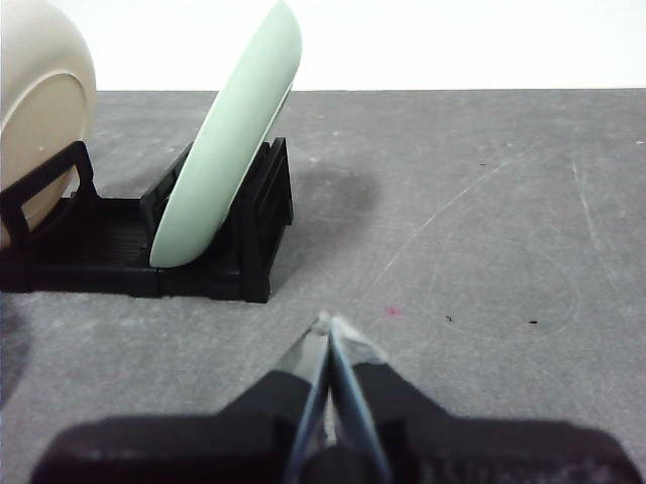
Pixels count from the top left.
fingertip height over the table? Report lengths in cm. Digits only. 11.7
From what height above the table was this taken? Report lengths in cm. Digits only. 21.4
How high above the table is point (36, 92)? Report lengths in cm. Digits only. 13.5
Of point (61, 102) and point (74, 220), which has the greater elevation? point (61, 102)
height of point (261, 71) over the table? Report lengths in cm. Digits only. 15.4
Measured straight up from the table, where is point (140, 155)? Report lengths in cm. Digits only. 0.0
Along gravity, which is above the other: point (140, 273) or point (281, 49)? point (281, 49)
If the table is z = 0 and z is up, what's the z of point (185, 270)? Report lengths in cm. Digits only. 2.2
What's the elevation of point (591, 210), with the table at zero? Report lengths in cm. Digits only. 0.0
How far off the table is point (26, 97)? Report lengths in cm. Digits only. 13.5
